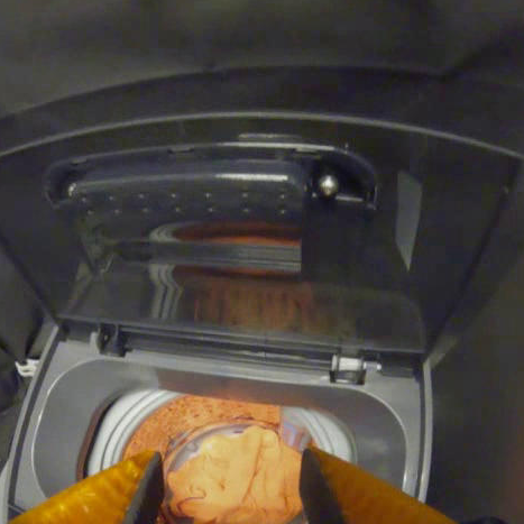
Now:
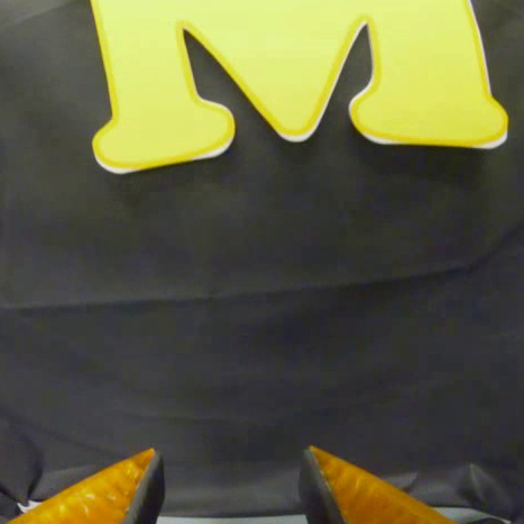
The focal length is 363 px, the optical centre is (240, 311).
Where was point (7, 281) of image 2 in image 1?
[33, 83]
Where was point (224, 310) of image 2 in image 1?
[218, 86]
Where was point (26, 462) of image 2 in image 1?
[26, 306]
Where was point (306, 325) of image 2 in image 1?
[291, 105]
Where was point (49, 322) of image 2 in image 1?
[65, 115]
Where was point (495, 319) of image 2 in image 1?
[477, 136]
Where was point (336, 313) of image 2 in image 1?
[317, 94]
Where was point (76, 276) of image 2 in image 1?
[95, 67]
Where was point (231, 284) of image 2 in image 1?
[224, 63]
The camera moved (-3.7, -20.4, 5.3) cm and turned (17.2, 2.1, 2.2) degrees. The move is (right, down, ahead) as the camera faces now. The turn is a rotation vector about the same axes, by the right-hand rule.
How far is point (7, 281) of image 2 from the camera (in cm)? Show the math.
Same point in image 1: (33, 83)
Lens distortion: too large to triangulate
Estimated depth: about 37.7 cm
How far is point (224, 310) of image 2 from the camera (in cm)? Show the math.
Same point in image 1: (218, 86)
Lens distortion: too large to triangulate
Estimated depth: about 40.7 cm
